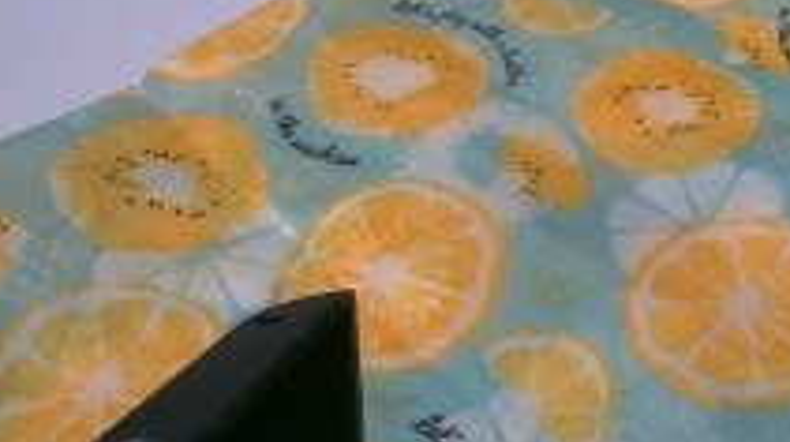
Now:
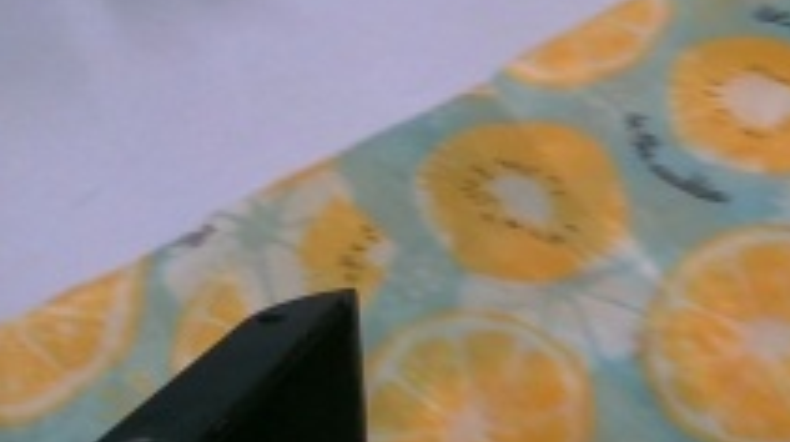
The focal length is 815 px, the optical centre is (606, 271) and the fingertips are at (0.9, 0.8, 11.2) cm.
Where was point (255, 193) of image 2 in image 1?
out of view
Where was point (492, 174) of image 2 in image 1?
[136, 162]
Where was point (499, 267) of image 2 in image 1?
[139, 242]
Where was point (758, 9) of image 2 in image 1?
[395, 2]
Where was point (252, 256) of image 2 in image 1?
out of view
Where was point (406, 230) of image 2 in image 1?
[39, 217]
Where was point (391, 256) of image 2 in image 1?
[22, 242]
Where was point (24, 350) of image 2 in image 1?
out of view
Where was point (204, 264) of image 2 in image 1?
out of view
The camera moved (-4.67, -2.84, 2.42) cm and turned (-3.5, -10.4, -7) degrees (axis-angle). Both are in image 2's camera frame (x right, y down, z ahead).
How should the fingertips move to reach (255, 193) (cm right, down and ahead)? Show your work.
In image 1: out of view, so can't triangulate
Depth by eye: about 18.7 cm
Right of the camera = (x - centre x) * depth / focal length = (255 - 606) * 18.7 / 815 = -8.1 cm
Down from the camera = (y - centre y) * depth / focal length = (193 - 271) * 18.7 / 815 = -1.8 cm
Offset = (right, down, depth) - fingertips = (-8.1, -1.8, 18.7) - (0.9, 0.8, 11.2) = (-9.0, -2.6, 7.5) cm
Between the fingers? no
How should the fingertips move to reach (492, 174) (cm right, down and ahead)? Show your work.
In image 1: (136, 162)
Lens distortion: small
Without the rotation = (136, 162) rotated by (3.5, 10.4, 7) degrees = (330, 77)
Disparity in x = 330 - 492 = -162 px
Pixels from centre = 330 - 606 = -276 px
Depth = (focal length * move right - pixels from centre * move ahead) / disparity = (815 * (-4.67) - (-276) * 2.42) / (-162) = (-3806.05 - (-667.92)) / (-162) = -3138.13 / (-162) = 19.4 cm
Right of the camera = (x - centre x) * depth / focal length = (492 - 606) * 19.4 / 815 = -2.7 cm
Down from the camera = (y - centre y) * depth / focal length = (174 - 271) * 19.4 / 815 = -2.3 cm
Offset = (right, down, depth) - fingertips = (-2.7, -2.3, 19.4) - (0.9, 0.8, 11.2) = (-3.6, -3.1, 8.2) cm
Between the fingers? no
